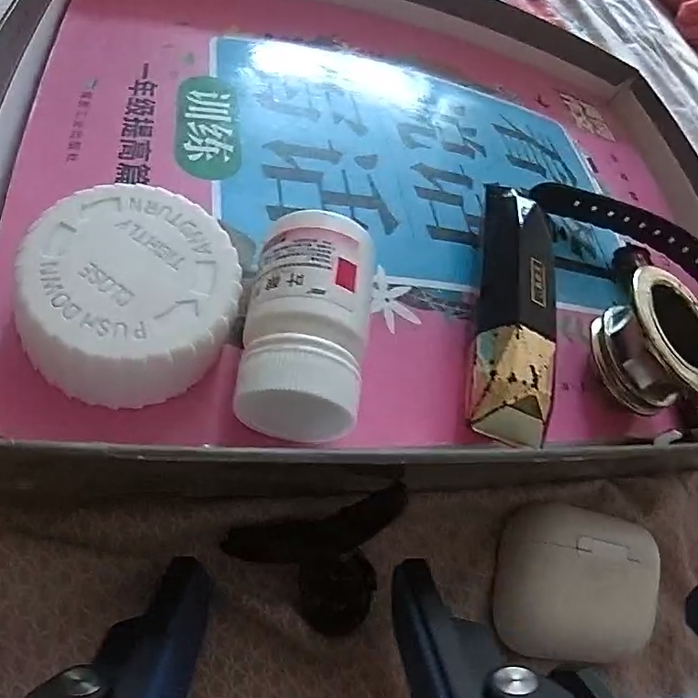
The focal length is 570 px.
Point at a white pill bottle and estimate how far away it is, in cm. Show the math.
Pixel: (305, 335)
Edge pixels: (244, 317), (368, 334)
Apparent size = √((368 − 244)² + (334 − 317)²) = 125 px
True size ≈ 2.6 cm
Depth = focal length × true size ÷ apparent size = 570 × 2.6 ÷ 125 = 11.9 cm
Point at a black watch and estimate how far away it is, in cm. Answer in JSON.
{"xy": [682, 250], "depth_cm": 18.7}
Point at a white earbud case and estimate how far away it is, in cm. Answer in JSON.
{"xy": [577, 589], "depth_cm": 13.7}
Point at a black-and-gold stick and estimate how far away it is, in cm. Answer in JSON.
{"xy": [513, 318], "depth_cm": 13.4}
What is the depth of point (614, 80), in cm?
25.0
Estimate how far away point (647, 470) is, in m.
0.153
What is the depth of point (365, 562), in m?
0.126
